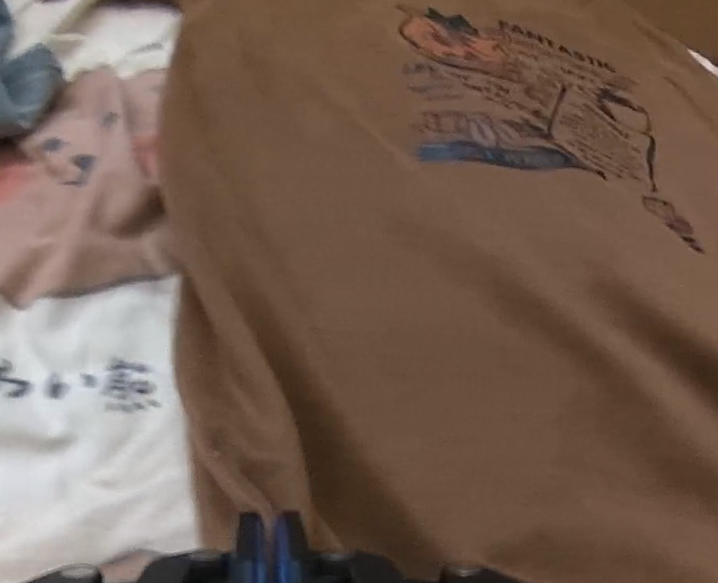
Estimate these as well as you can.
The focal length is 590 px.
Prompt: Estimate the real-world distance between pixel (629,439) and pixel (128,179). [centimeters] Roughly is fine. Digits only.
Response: 25

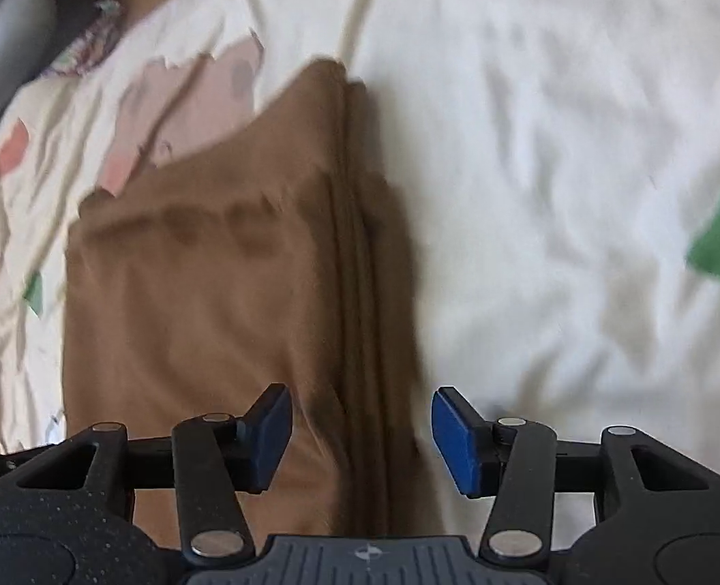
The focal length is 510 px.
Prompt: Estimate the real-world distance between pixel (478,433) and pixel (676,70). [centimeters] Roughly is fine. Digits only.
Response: 15

